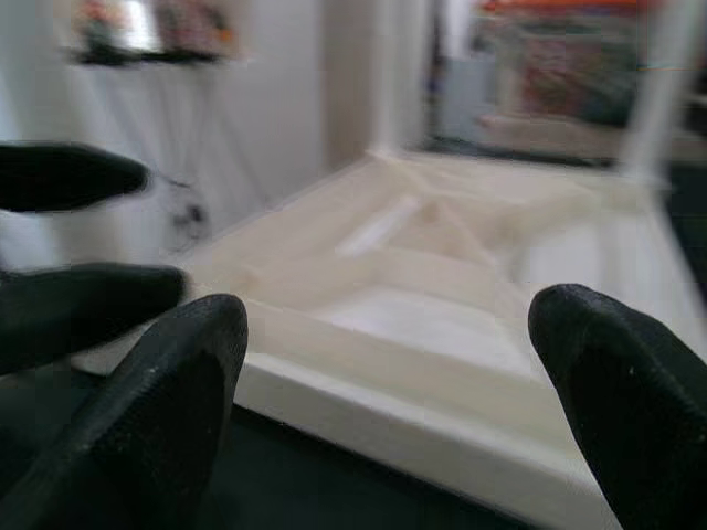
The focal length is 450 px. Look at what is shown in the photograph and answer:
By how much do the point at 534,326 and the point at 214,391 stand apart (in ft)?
0.226

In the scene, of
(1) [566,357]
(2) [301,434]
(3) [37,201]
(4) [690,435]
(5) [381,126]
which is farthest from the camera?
(5) [381,126]

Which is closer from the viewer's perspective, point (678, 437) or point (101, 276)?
point (678, 437)

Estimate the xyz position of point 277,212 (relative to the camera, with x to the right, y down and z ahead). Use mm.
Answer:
(-70, -44, 408)

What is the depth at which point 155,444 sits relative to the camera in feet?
0.205

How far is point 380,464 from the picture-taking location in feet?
0.711

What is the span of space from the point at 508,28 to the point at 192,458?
1241 mm

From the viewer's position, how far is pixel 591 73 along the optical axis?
101.9 cm

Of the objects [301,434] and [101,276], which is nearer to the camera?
[101,276]

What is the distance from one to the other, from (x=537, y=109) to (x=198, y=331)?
119.6cm

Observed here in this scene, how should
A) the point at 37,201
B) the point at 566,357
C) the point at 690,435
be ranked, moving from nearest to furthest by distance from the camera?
the point at 690,435
the point at 566,357
the point at 37,201

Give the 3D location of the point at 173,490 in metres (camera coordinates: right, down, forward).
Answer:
(-0.027, 0.034, 0.066)

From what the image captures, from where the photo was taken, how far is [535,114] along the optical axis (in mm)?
1109

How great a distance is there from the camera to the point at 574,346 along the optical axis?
0.272ft

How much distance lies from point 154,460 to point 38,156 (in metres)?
0.139

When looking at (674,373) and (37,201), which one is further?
(37,201)

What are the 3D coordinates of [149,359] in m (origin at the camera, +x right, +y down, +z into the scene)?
(-0.031, 0.015, 0.067)

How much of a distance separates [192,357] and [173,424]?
0.034 ft

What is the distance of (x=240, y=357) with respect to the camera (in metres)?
0.098

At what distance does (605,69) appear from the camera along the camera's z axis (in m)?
1.002

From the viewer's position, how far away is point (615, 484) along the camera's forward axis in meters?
0.072

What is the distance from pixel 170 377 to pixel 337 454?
0.586 ft

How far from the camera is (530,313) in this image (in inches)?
4.06
